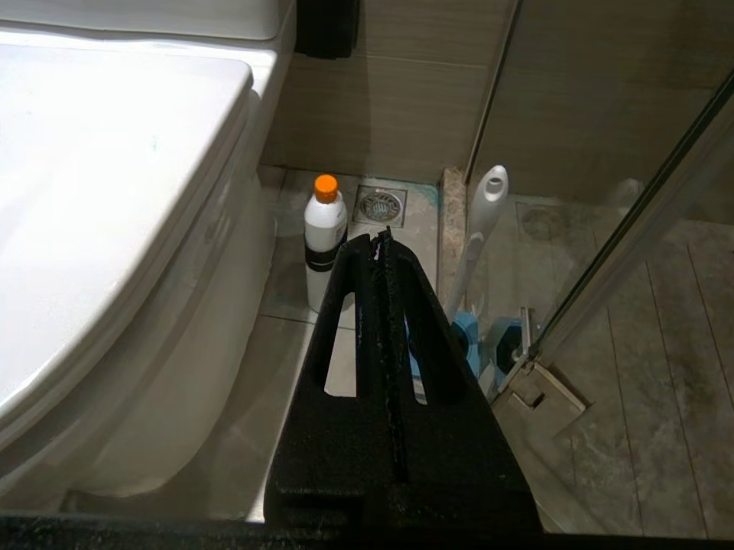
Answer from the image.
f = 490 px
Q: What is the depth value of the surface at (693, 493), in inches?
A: About 28.2 in.
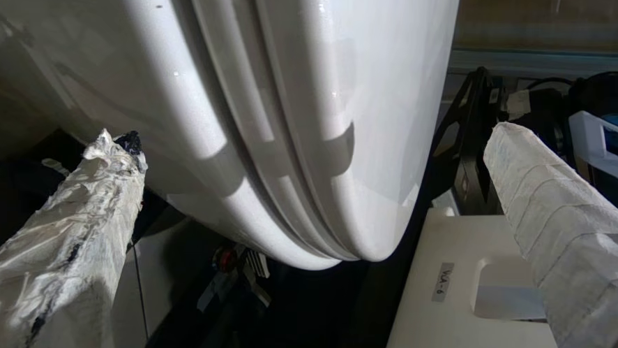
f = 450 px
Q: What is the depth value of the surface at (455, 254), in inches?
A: About 17.7 in.
